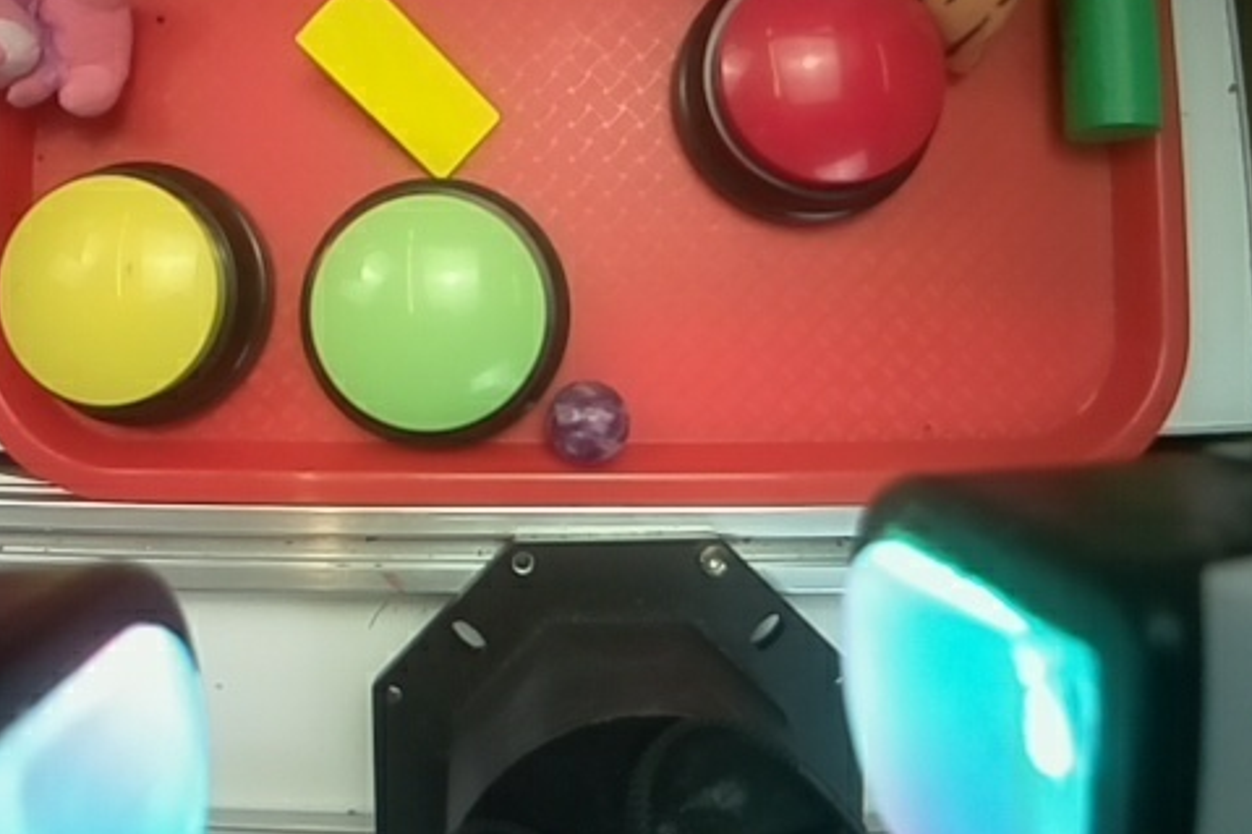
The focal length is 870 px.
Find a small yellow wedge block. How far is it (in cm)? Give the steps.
Pixel: (398, 71)
Opposite edges: (324, 2), (471, 150)
Apparent span = √((471 - 324)² + (150 - 2)²) = 209 px
Actual span ≈ 6.5 cm
Distance from the camera = focal length × actual span / apparent span = 870 × 6.5 / 209 = 27.1 cm
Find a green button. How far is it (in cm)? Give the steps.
Pixel: (432, 309)
Opposite edges: (435, 181), (435, 443)
Apparent span = 443 - 181 = 262 px
Actual span ≈ 7.9 cm
Distance from the camera = focal length × actual span / apparent span = 870 × 7.9 / 262 = 26.2 cm
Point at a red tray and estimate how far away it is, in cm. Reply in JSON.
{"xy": [994, 375], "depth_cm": 28.7}
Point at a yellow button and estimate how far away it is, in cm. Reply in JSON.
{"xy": [113, 291], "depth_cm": 25.5}
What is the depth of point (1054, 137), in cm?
29.1
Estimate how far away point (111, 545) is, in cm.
28.6
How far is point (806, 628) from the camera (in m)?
0.262
